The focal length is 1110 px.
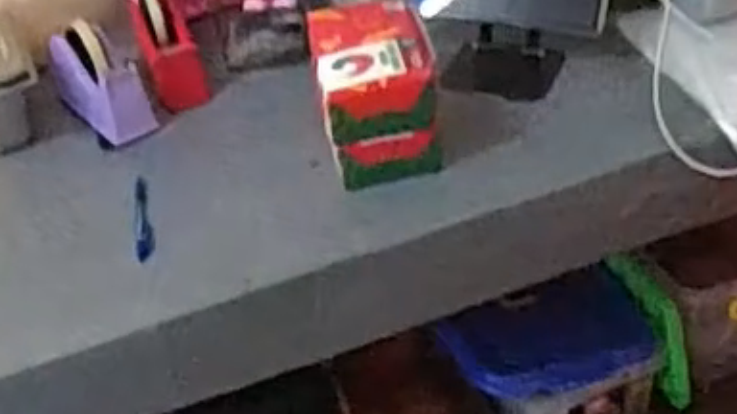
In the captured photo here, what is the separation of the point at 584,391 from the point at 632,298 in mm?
155

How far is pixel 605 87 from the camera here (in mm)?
1280

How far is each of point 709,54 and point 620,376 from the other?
0.535m

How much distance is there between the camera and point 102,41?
128.4 centimetres

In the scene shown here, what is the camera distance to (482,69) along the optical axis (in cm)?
133.4

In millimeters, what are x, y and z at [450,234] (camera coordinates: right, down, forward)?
(94, 32, 1260)

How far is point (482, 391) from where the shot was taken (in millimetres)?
1557

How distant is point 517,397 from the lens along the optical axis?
1566 mm

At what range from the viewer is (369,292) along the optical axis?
4.128ft

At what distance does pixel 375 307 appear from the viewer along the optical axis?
1266 mm

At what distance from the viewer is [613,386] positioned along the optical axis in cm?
158.2

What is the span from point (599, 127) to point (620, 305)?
1.155 feet

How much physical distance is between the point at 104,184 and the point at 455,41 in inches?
17.55

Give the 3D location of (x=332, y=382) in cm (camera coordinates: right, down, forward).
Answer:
(-4.7, 23.7, 149.8)

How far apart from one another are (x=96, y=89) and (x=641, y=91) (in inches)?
24.23

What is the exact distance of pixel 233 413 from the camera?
4.765 feet

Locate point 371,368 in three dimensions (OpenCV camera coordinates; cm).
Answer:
(0.5, 22.1, 151.1)

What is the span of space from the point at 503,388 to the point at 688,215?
0.444m
